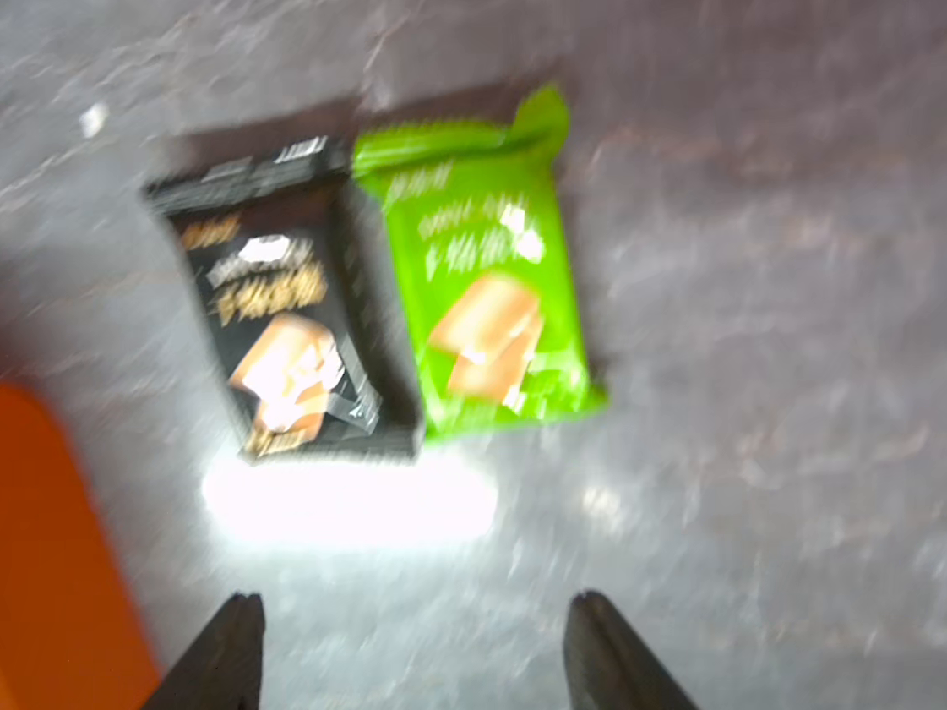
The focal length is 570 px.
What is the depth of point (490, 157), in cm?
13.6
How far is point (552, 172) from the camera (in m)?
0.15
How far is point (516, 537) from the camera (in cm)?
17.9
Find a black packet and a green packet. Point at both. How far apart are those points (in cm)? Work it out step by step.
Black packet: at (257, 214), depth ≈ 14.6 cm
Green packet: at (459, 178), depth ≈ 13.8 cm
Difference in the image plane ≈ 5.1 cm
Depth difference = 14.6 - 13.8 = 0.8 cm
Distance = sqrt(difference in the image plane^2 + depth difference^2) = sqrt(5.1^2 + 0.8^2) = 5.2 cm
